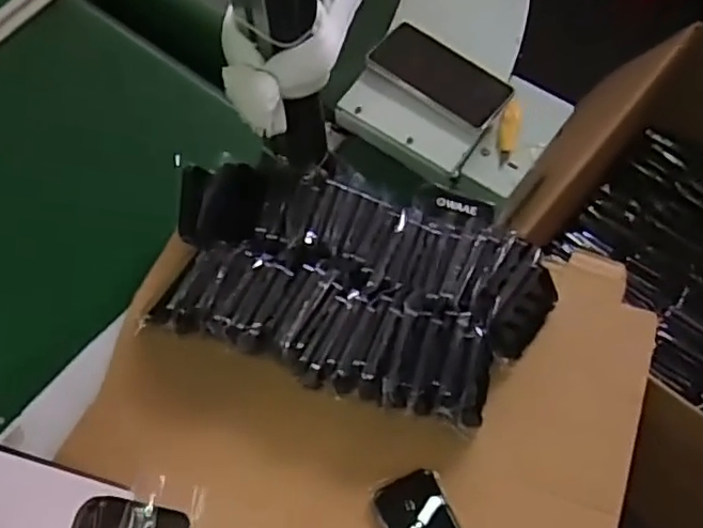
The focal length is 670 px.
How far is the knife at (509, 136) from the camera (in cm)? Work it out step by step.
Edge pixels: (514, 99), (500, 166)
Physical span parallel to the image plane ≈ 7.9 cm
Span in the image = √((514 − 500)² + (166 − 99)²) = 68 px
Distance = focal length × physical span ÷ span in the image = 670 × 7.9 ÷ 68 = 77.8 cm
